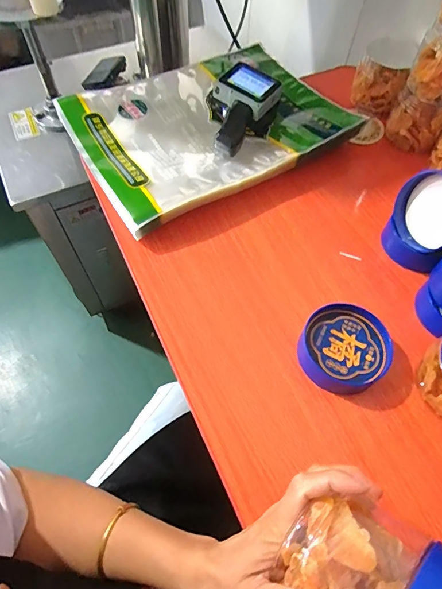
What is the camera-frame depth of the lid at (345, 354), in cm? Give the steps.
Edges: (296, 349), (393, 349)
Actual size parallel to the image plane ≈ 10.7 cm
Apparent size = 393 − 296 = 97 px
Focal length ≈ 380 px
Distance from the camera = focal length × actual size ÷ apparent size = 380 × 10.7 ÷ 97 = 41.9 cm
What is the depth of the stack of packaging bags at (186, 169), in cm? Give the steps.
Edges: (126, 225), (362, 115)
Actual size parallel to the image plane ≈ 40.3 cm
Apparent size = √((362 − 126)² + (225 − 115)²) = 260 px
Distance from the camera = focal length × actual size ÷ apparent size = 380 × 40.3 ÷ 260 = 58.9 cm
